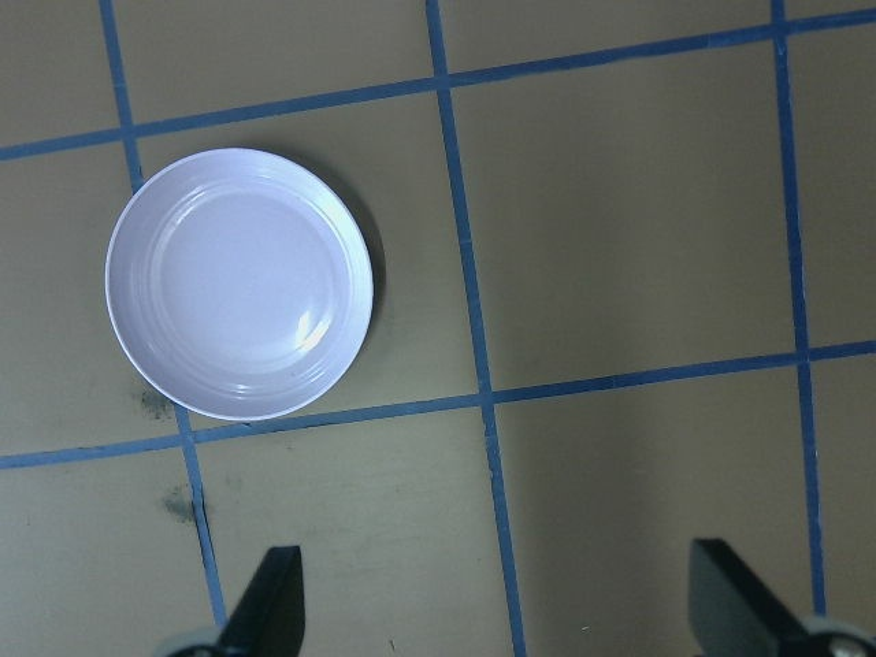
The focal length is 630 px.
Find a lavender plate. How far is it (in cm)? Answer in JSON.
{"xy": [241, 285], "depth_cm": 48.8}
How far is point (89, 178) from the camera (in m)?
0.486
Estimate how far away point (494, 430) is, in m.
0.497
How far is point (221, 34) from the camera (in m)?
0.469
